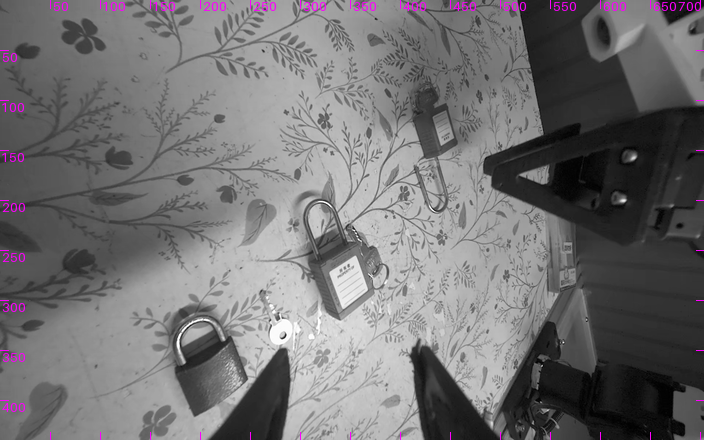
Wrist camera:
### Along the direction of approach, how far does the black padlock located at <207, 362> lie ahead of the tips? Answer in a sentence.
Measured along the approach axis, the fingertips are short of the black padlock located at <207, 362> by 3.4 cm.

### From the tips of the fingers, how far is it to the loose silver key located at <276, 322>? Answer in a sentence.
The loose silver key located at <276, 322> is located 10.4 cm from the end effector's fingertips.

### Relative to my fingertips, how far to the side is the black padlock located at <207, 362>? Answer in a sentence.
Seen from the wrist camera, the black padlock located at <207, 362> is offset from the fingertips by 8.4 cm to the left.

